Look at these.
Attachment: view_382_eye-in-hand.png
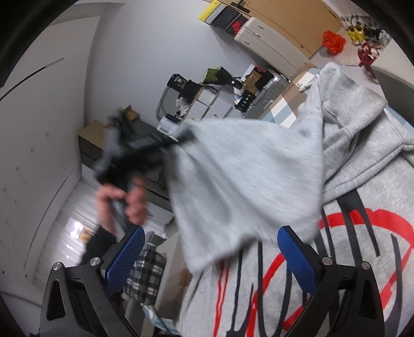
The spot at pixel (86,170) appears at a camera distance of 2.485 m.
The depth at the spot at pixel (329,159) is 0.169 m.
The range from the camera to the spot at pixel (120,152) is 0.194 m.
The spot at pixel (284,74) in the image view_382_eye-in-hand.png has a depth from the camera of 0.971 m.
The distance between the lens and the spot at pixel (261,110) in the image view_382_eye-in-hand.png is 1.055 m.
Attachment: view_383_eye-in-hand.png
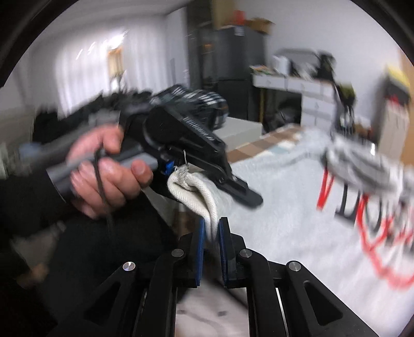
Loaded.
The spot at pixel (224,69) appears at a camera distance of 1.704 m.
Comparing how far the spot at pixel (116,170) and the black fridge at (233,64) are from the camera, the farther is the black fridge at (233,64).
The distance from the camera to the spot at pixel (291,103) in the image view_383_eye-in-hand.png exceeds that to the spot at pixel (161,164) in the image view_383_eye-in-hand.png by 1.464 m.
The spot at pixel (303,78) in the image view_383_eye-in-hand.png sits 1.110 m from the camera.
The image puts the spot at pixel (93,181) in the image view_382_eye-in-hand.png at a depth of 2.699 m.
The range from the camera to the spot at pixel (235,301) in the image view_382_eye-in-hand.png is 0.201 m.
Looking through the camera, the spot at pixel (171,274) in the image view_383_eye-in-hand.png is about 0.063 m away.
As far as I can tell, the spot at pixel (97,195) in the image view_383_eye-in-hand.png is 0.126 m from the camera.
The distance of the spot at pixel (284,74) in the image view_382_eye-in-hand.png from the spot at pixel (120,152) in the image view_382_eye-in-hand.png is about 1.321 m.
